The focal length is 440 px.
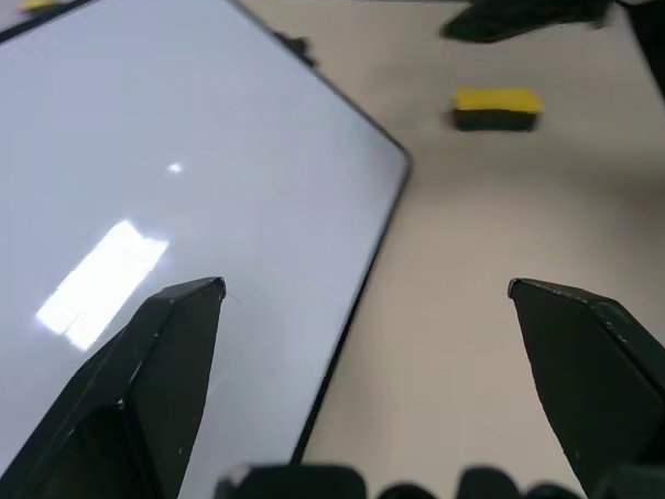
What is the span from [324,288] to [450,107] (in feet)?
0.83

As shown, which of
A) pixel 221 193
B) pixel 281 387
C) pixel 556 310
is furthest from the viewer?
pixel 221 193

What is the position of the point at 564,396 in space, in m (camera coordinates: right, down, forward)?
(0.044, 0.028, 0.081)

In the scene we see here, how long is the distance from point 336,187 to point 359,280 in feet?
0.24

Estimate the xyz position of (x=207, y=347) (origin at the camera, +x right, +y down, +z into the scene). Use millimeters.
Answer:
(-26, 21, 91)

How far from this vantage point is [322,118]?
1.123ft

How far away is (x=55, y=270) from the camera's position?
186 mm

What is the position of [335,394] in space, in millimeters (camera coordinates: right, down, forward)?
(1, 74, 220)

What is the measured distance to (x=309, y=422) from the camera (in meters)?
0.21

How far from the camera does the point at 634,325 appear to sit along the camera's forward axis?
7.1 cm

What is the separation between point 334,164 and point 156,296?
0.26m

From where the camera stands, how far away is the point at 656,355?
6.5 cm

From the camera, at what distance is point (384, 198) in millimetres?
337

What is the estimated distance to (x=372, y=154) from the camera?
1.168 ft

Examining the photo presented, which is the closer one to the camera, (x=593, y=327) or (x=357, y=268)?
(x=593, y=327)

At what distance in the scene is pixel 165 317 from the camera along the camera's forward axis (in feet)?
0.23

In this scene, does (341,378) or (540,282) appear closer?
(540,282)

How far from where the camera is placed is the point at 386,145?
374 millimetres

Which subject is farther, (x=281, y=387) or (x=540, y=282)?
(x=281, y=387)

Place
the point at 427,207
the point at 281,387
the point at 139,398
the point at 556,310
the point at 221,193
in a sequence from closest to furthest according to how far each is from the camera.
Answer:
the point at 139,398
the point at 556,310
the point at 281,387
the point at 221,193
the point at 427,207

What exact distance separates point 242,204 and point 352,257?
7.9cm

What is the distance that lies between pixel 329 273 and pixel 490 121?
0.726 feet
